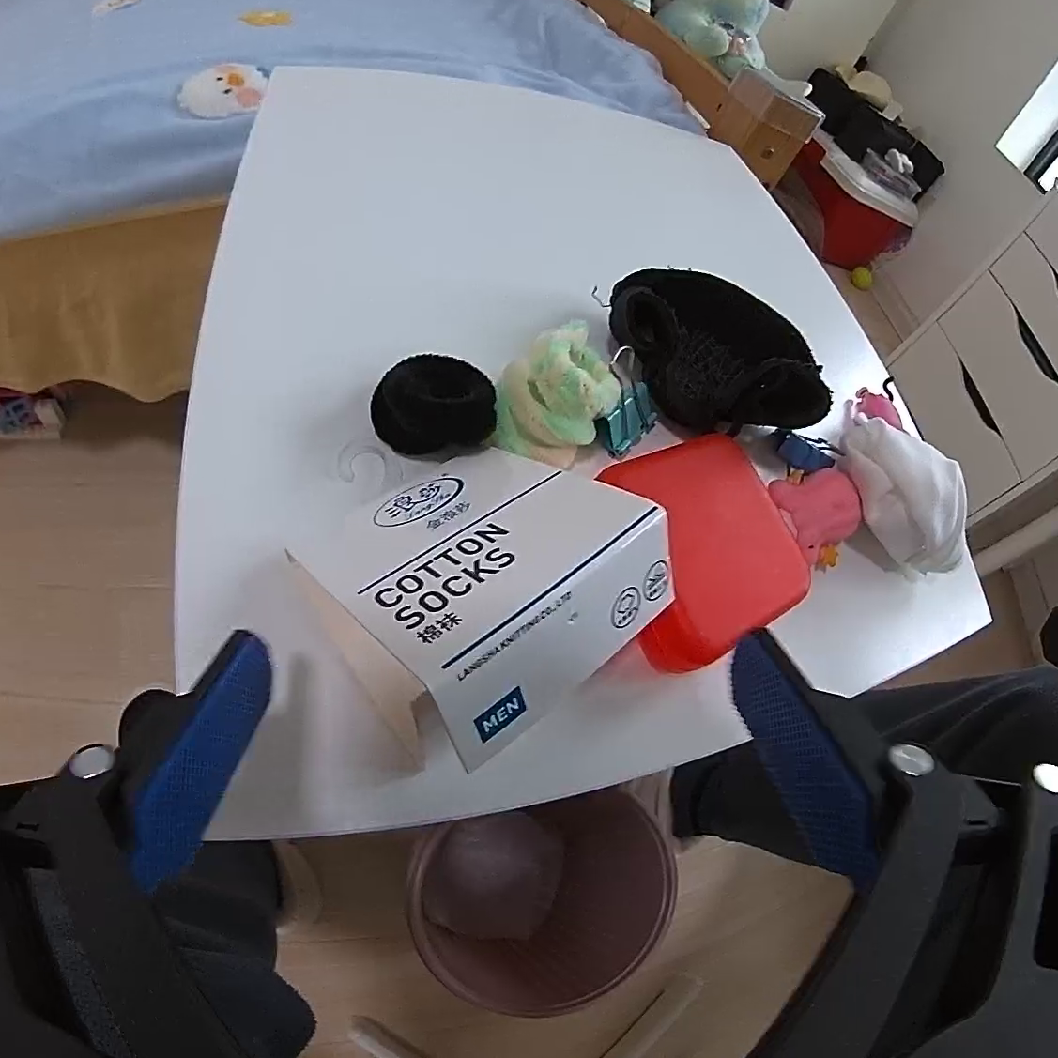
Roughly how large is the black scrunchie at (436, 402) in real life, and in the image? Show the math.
Real span ≈ 3.6 cm
Edges: (370, 405), (495, 405)
Span in the image = 495 − 370 = 125 px
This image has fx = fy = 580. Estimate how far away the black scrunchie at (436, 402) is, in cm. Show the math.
Distance = focal length × real span ÷ span in the image = 580 × 3.6 ÷ 125 = 16.7 cm
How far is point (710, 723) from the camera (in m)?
0.152
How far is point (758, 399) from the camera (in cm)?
18.0
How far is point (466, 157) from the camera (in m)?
0.258
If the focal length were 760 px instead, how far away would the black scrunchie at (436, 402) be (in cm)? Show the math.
Distance = focal length × real span ÷ span in the image = 760 × 3.6 ÷ 125 = 21.9 cm
